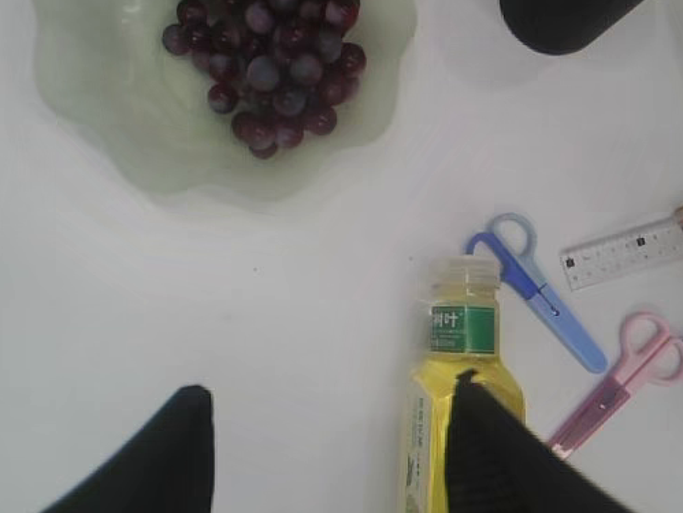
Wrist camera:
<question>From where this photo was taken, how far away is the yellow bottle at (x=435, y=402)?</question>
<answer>38.4 cm</answer>
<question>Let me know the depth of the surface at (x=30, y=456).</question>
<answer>40.2 cm</answer>
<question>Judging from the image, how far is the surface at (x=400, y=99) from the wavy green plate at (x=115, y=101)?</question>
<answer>18.5 cm</answer>
